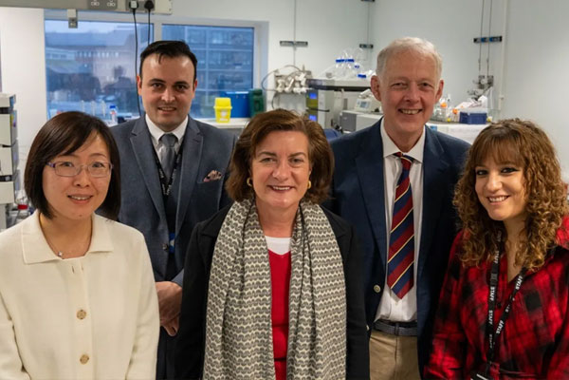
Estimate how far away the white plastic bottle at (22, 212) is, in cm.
379.1
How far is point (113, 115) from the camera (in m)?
5.61
